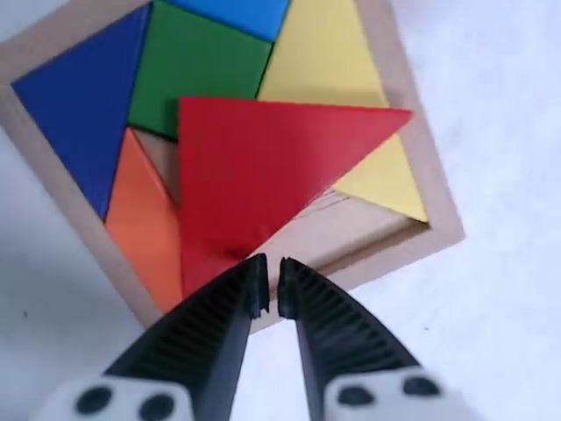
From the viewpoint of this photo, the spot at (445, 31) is 0.122 m away.
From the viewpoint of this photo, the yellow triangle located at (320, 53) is 0.116 m away.
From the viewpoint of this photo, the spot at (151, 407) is 0.071 m away.
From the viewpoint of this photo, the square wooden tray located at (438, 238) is 0.138 m away.
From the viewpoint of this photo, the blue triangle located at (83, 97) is 0.118 m away.
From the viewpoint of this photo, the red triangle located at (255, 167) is 0.122 m away.
